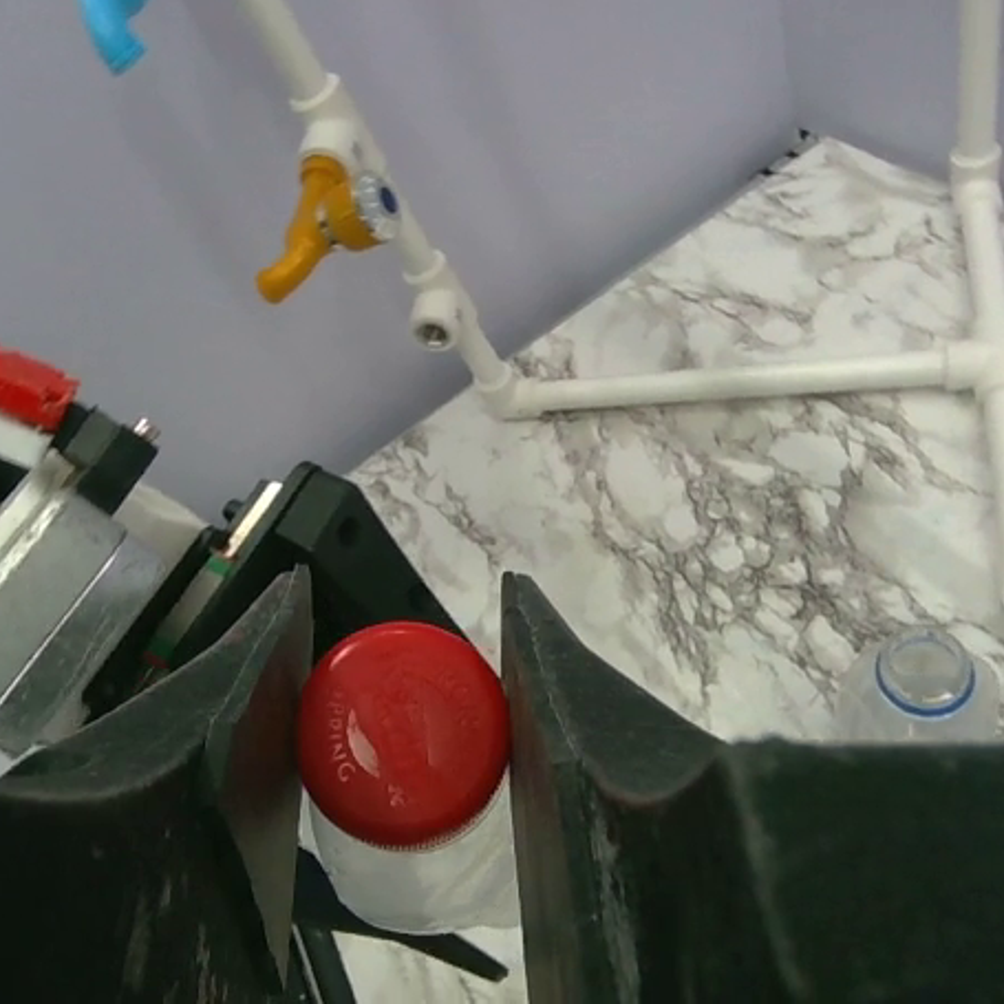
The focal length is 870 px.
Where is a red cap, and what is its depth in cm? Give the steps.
Position in the image: (402, 727)
Edge pixels: (403, 623), (403, 846)
Apparent size = 846 - 623 = 223 px
True size ≈ 3.0 cm
Distance from the camera = focal length × true size / apparent size = 870 × 3.0 / 223 = 11.7 cm
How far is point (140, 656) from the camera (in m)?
0.196
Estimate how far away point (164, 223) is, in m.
0.627
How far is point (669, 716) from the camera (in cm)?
8.5
